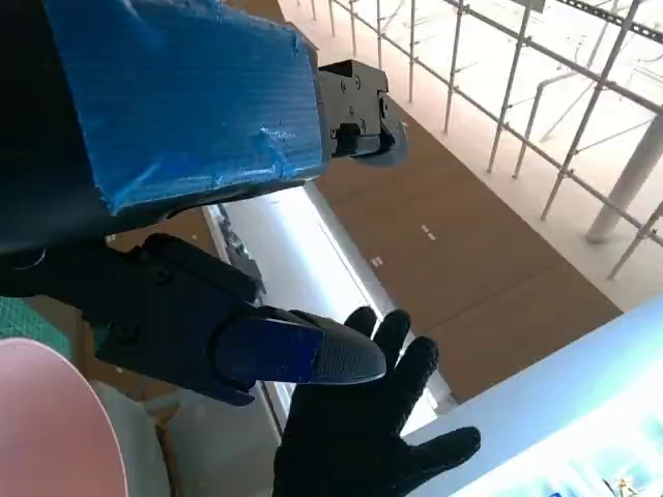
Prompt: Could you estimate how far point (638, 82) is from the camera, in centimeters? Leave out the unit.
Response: 224.3

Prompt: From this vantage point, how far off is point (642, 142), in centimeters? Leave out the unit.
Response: 206.3

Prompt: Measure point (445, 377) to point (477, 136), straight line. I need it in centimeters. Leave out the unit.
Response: 194.9

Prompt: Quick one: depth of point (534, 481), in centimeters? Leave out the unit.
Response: 101.4

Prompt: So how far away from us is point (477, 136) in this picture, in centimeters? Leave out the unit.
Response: 305.2

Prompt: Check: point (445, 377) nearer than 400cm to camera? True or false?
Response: true

